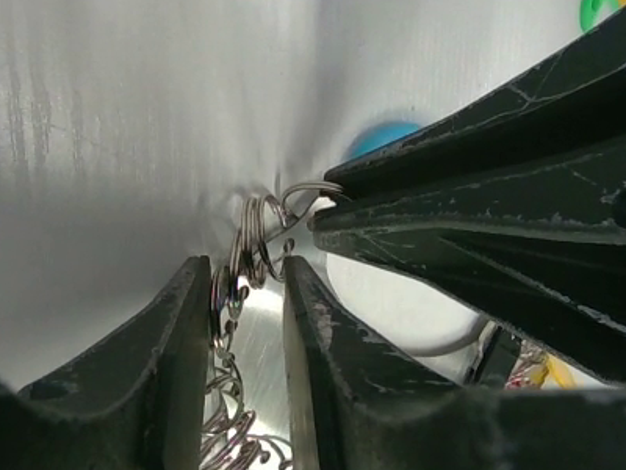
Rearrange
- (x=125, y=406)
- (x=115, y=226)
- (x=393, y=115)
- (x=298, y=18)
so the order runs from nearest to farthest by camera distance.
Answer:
(x=125, y=406) → (x=115, y=226) → (x=298, y=18) → (x=393, y=115)

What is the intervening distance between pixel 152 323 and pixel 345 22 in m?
0.102

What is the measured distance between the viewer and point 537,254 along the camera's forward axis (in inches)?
5.19

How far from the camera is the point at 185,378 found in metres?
0.095

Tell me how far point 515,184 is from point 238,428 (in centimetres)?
10.3

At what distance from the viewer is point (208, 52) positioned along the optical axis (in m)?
0.134

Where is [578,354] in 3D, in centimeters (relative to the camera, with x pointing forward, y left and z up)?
(14.4, -5.9, -2.6)

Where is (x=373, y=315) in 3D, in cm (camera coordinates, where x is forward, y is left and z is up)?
(20.5, -1.9, -2.6)

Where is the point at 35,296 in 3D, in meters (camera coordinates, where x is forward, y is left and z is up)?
(0.120, 0.056, -0.013)

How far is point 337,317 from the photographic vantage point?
10.4 centimetres

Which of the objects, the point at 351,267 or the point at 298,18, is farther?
the point at 351,267

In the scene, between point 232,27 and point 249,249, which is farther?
point 249,249

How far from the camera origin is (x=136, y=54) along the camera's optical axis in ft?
0.399

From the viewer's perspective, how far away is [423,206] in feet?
0.422

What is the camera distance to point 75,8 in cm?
11.0

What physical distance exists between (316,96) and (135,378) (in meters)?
0.104

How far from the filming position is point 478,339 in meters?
0.260

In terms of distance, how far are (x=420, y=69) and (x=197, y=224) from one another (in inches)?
3.54

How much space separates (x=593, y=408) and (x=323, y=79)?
0.448 ft

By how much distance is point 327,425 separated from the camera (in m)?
0.063

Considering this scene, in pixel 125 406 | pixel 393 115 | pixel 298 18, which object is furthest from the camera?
pixel 393 115

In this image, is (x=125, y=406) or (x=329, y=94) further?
(x=329, y=94)

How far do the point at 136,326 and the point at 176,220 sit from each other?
0.047 metres
